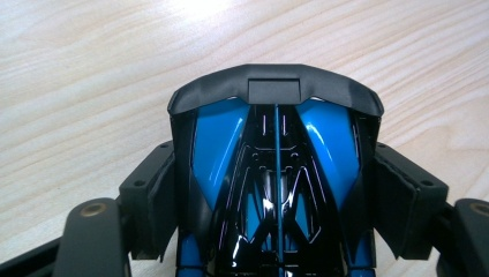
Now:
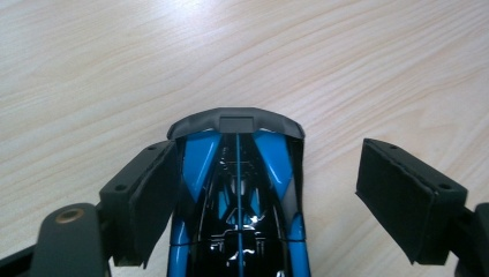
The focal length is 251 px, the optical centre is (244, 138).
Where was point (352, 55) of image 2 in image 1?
[405, 27]
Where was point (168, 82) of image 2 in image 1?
[183, 52]
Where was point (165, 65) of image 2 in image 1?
[179, 31]
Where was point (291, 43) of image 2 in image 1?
[331, 10]
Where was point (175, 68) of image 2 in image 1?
[192, 36]
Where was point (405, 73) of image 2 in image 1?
[471, 50]
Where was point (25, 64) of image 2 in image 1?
[11, 24]
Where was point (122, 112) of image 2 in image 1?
[127, 86]
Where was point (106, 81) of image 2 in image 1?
[109, 48]
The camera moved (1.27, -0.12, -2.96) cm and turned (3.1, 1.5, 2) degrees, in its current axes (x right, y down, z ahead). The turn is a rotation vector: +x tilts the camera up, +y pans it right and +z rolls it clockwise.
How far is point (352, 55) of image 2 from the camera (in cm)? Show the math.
Same point in image 1: (405, 27)
Lens distortion: small
Without the rotation = (405, 27) rotated by (-3.1, -1.5, -2) degrees = (389, 39)
Disparity in x = 389 - 352 = 37 px
Pixels from centre = 389 - 244 = 145 px
Depth = (focal length * move right - pixels from centre * move ahead) / disparity = (251 * 1.27 - 145 * (-2.96)) / 37 = (318.77 - (-429.2)) / 37 = 747.97 / 37 = 20.2 cm
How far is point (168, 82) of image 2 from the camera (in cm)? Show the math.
Same point in image 1: (183, 52)
Lens distortion: small
Without the rotation = (183, 52) rotated by (-3.1, -1.5, -2) degrees = (174, 69)
Disparity in y = 69 - 82 = -13 px
Pixels from centre = 69 - 138 = -69 px
Depth = (focal length * move down - pixels from centre * move ahead) / disparity = (251 * (-0.12) - (-69) * (-2.96)) / (-13) = (-30.12 - 204.24) / (-13) = -234.36 / (-13) = 18.0 cm
